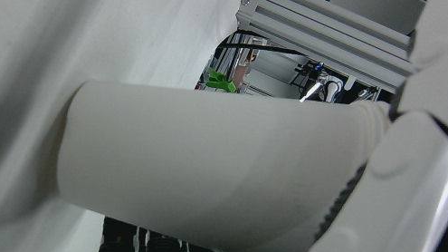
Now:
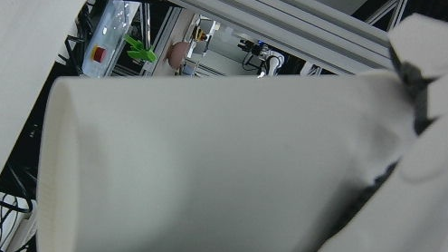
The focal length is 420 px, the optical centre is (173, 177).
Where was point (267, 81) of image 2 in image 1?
moved
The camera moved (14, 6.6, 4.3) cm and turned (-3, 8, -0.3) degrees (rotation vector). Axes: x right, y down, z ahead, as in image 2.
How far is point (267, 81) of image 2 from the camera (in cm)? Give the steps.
Same point in image 1: it moved, so can't triangulate
Depth ≈ 11.9 cm
